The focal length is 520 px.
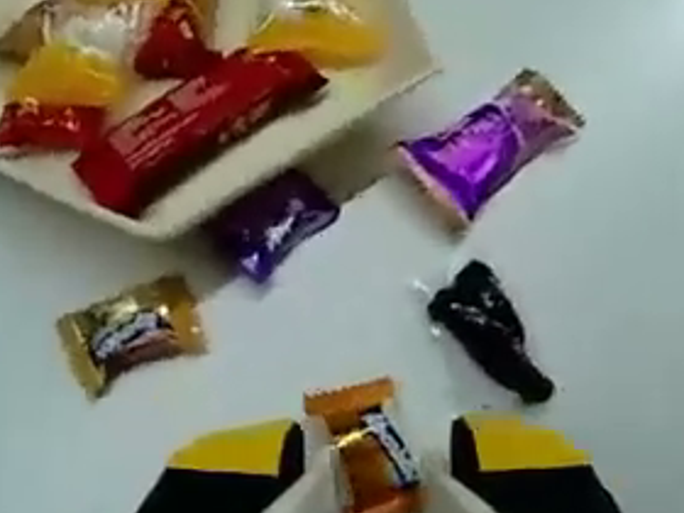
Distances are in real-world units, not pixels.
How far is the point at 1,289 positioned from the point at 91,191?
0.05 m

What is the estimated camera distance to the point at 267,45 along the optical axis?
0.625 feet

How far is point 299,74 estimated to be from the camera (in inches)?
7.14

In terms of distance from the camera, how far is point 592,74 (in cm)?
23.0

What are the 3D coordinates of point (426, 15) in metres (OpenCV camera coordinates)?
(0.041, -0.118, 0.233)

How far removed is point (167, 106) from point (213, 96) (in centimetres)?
1.7

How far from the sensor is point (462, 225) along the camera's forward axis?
0.18 m

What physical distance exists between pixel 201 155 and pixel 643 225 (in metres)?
0.18

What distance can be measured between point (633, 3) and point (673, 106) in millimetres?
99

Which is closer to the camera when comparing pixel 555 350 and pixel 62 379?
pixel 62 379

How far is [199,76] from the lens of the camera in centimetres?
17.3

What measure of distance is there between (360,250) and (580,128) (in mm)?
116

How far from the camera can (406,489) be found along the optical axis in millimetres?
137

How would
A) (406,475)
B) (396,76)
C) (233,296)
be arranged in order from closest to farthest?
(406,475), (233,296), (396,76)

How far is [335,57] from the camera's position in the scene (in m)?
0.20

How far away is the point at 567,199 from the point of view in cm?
19.2

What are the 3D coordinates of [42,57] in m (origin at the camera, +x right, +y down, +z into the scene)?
(-0.110, -0.068, 0.154)

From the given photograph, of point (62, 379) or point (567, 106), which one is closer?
point (62, 379)

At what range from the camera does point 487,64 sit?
0.726 feet

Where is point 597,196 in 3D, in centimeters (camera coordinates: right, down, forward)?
(10.6, -2.3, 19.5)

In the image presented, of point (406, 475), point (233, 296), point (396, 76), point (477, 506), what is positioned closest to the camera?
point (477, 506)

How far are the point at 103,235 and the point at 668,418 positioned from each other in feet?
0.69

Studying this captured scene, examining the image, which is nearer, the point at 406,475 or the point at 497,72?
the point at 406,475
